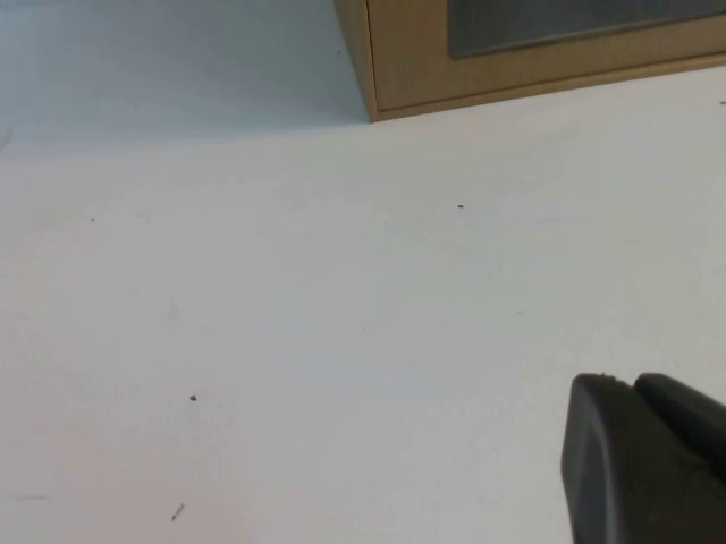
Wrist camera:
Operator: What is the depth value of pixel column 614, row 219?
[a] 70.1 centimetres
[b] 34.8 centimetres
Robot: b
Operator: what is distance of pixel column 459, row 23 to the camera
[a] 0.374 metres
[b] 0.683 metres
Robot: a
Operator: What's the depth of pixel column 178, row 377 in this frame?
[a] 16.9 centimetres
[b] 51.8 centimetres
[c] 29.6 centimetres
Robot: c
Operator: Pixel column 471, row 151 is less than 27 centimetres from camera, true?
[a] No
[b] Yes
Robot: a
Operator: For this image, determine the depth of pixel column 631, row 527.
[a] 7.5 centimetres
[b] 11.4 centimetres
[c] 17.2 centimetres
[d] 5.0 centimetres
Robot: a
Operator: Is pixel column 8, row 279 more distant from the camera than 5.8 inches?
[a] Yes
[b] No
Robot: a
